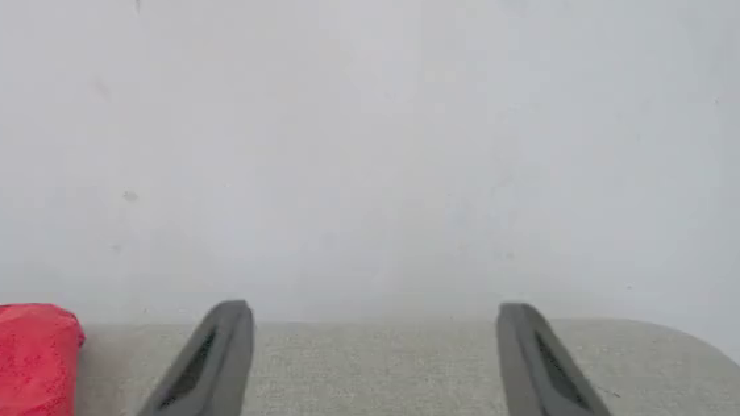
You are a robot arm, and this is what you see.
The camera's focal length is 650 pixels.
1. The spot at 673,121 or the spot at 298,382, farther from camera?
the spot at 673,121
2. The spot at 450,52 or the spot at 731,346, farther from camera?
the spot at 731,346
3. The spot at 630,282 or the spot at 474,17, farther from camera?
the spot at 630,282
